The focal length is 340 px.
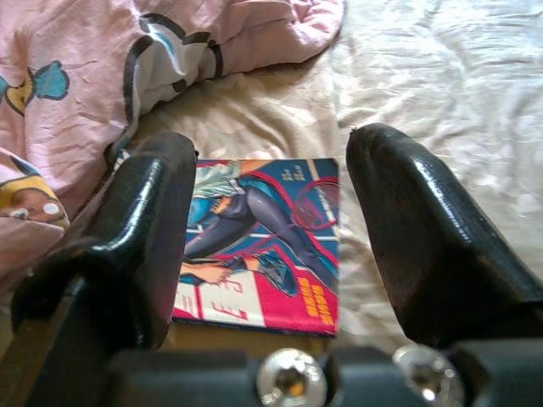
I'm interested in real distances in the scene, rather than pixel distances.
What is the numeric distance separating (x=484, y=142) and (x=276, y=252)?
0.249 m

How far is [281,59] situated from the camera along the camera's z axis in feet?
1.338

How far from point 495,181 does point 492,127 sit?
0.255ft

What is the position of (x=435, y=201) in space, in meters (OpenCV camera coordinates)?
(0.031, 0.000, 0.061)

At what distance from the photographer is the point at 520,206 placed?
292mm

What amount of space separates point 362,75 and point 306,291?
0.961 feet

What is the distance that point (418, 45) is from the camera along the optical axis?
0.456 meters

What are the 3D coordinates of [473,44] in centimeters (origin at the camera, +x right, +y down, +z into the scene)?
(28.0, -21.1, 45.4)

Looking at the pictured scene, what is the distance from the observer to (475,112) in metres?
0.369

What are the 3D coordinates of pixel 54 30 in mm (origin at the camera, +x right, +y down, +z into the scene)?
(-213, -169, 339)

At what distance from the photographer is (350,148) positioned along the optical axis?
9.6 centimetres

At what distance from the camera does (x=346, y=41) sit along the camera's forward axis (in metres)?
0.463

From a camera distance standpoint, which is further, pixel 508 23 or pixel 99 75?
pixel 508 23

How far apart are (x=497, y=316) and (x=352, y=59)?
434 mm

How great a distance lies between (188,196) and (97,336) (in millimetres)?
39

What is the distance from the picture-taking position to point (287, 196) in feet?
0.947

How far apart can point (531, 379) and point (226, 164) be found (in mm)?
284

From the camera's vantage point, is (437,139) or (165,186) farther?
(437,139)

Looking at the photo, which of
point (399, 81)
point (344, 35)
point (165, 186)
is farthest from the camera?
point (344, 35)

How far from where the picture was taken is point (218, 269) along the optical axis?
258mm

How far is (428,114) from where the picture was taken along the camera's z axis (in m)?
0.369

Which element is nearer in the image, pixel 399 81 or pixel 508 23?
pixel 399 81

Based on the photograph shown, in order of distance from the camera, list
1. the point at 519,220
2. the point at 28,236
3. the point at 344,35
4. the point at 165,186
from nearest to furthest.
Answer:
the point at 165,186
the point at 28,236
the point at 519,220
the point at 344,35
